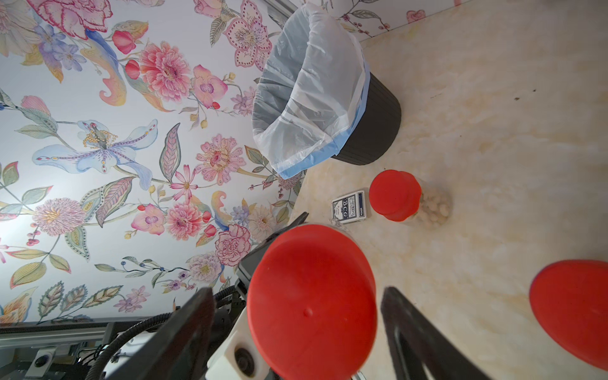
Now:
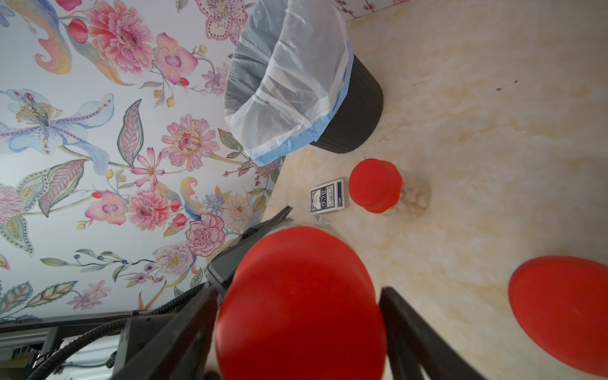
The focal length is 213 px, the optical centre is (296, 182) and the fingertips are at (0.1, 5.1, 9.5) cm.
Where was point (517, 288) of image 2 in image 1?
[537, 291]
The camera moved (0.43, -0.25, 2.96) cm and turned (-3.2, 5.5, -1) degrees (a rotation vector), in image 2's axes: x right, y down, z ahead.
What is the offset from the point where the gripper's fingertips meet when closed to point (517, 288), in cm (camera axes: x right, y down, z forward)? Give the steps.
In image 1: (537, 291)
Lens distortion: small
With the camera's turn undone = (537, 291) rotated by (3.2, -5.5, 1) degrees = (488, 271)
Parallax in x = 488 - 517 = -29 px
Pixels from centre = 488 - 296 = 192 px
Depth = (focal length · move right - pixels from centre · move ahead) / parallax = (213 · 0.43 - 192 · 2.96) / (-29) = (91.59 - 568.32) / (-29) = -476.73 / (-29) = 16.4 cm
Right of the camera ≈ 17.0 cm
Down from the camera ≈ 7.7 cm
Offset = (right, down, depth) - fingertips = (17.0, 7.7, 16.4) - (0.1, 5.1, 9.5) = (16.9, 2.6, 6.9) cm
Between the fingers? no
